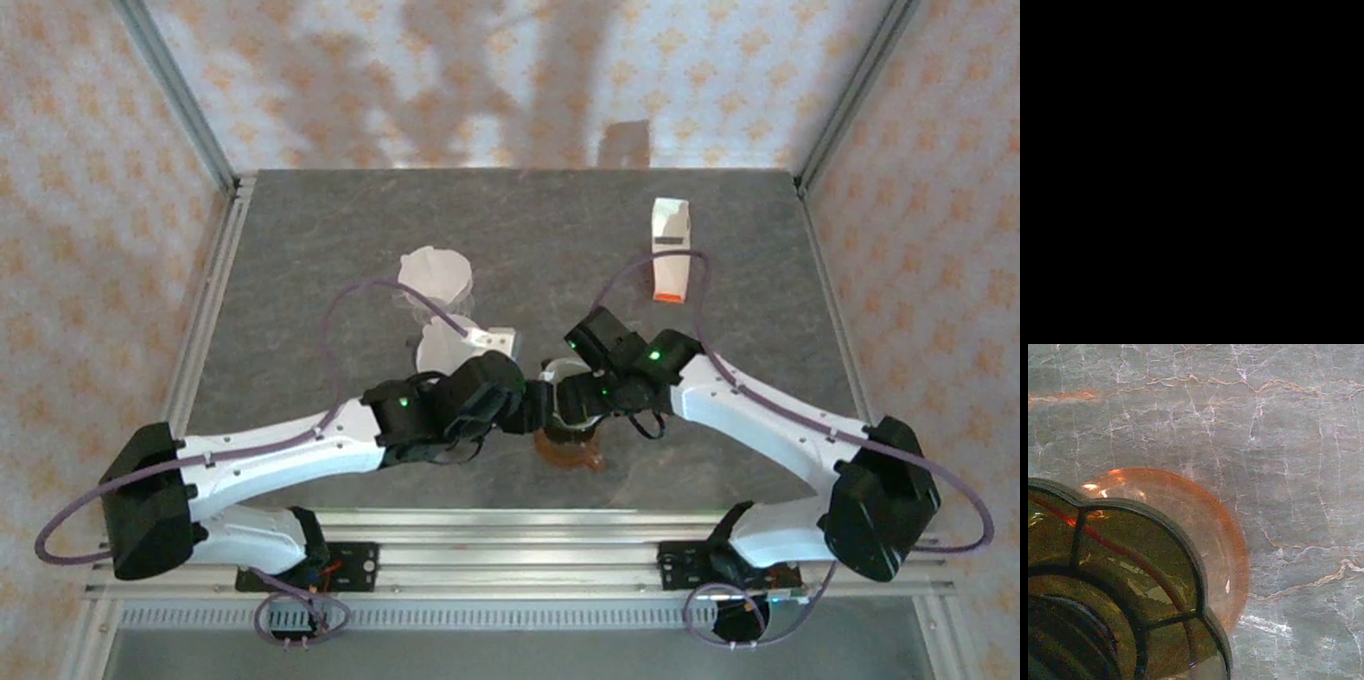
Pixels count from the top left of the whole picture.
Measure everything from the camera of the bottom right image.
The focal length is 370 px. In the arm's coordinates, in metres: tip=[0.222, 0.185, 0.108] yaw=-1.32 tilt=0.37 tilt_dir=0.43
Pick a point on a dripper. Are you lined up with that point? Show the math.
Dripper: pixel (1072, 588)
Spot straight below the gripper: (1247, 542)
Offset right in the image: about -0.046 m
Offset up in the image: about 0.007 m, after correcting for the viewing angle (in raw pixels, the point is below the landing spot)
Image right, in the arm's axes = (cos(yaw), sin(yaw)) = (cos(-1.32), sin(-1.32)) = (0.248, -0.969)
Image up, in the arm's axes = (-sin(yaw), cos(yaw)) = (0.969, 0.248)
Move = offset right * image right + offset up * image up = -0.046 * (0.248, -0.969) + 0.007 * (0.969, 0.248) = (-0.005, 0.046) m
Goal = tip + move = (0.222, 0.185) + (-0.005, 0.046) = (0.217, 0.231) m
Distance to move = sqrt((-0.005)^2 + 0.046^2) = 0.046 m
Lined up (within 0.02 m)? 0.046 >= 0.02, so no
